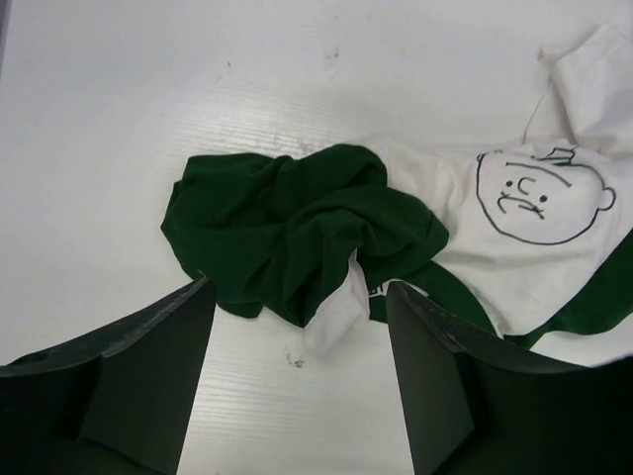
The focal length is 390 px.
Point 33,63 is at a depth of 13.1 inches.
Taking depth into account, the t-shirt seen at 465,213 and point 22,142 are 14.7 inches apart.
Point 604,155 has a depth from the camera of 12.8 inches.
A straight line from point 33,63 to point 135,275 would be 8.1 inches long.
